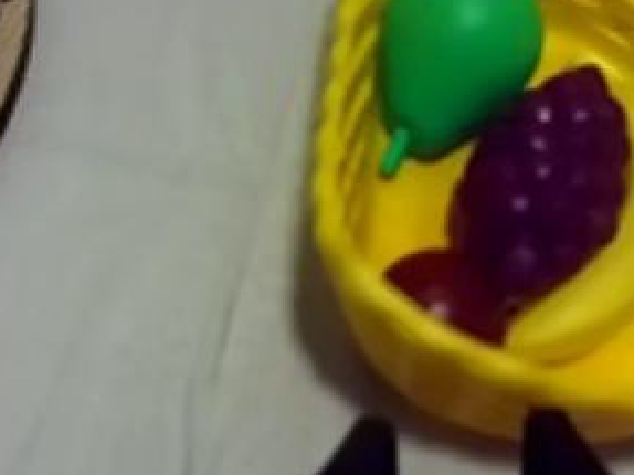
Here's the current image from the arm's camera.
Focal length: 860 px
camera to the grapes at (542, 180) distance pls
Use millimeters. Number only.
281

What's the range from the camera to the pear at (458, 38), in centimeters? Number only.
30.3

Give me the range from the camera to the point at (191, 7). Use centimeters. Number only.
36.3

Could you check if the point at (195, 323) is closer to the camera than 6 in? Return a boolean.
false

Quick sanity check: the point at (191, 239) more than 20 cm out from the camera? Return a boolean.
true

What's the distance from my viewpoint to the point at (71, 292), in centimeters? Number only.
30.3

